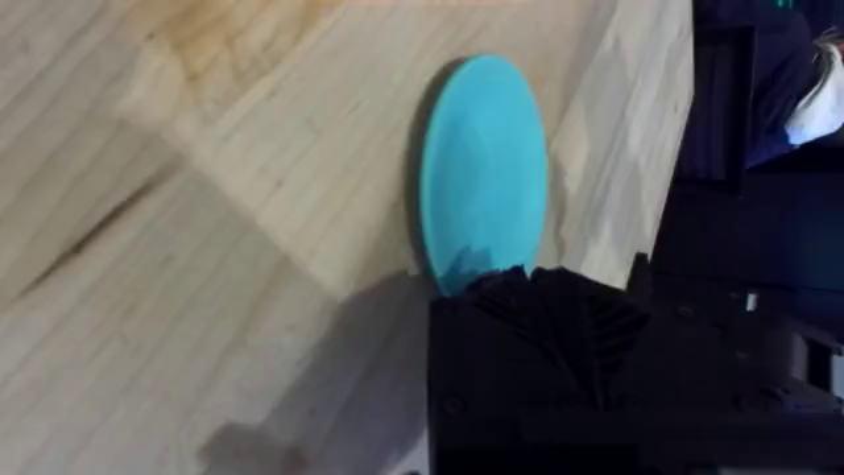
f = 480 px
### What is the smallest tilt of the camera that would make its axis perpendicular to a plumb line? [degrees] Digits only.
35

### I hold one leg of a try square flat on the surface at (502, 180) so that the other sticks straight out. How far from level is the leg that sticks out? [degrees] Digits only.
88

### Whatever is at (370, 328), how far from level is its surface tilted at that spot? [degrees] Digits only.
0

